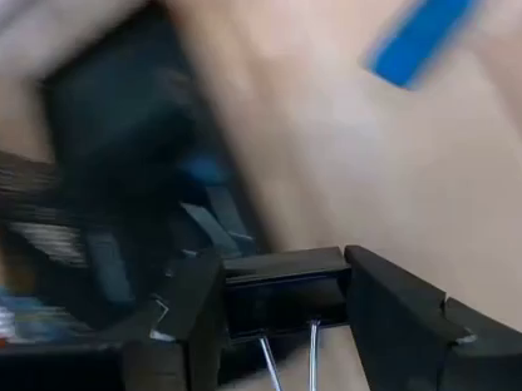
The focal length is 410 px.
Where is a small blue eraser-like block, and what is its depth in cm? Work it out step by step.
Pixel: (410, 48)
Edge pixels: (408, 15), (443, 43)
Apparent size = √((443 - 408)² + (43 - 15)²) = 45 px
Physical size ≈ 2.0 cm
Depth = focal length · physical size / apparent size = 410 · 2.0 / 45 = 18.2 cm
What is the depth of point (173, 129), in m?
0.21
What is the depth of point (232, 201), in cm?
19.4
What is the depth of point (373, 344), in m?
0.09
